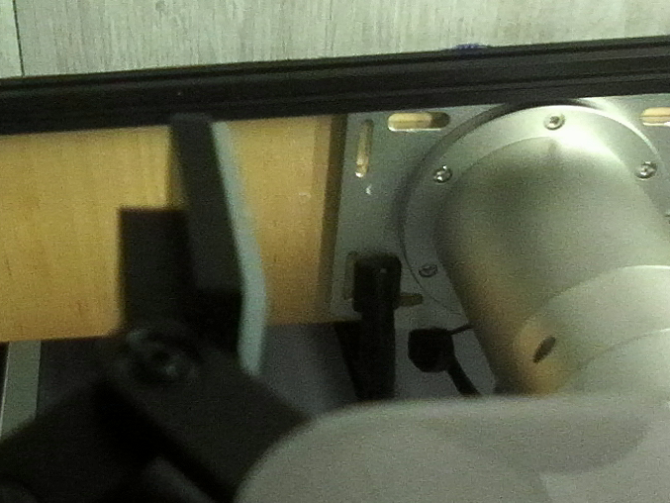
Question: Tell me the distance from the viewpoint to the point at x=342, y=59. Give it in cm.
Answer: 50.1 cm.

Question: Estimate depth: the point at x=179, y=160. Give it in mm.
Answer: 129 mm.

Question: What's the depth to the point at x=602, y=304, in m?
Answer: 0.427 m.

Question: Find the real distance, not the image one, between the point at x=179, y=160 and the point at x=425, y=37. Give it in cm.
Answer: 38.9 cm.

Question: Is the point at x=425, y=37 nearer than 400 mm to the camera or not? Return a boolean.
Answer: False

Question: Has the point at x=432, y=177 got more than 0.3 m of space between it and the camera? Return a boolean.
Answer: True

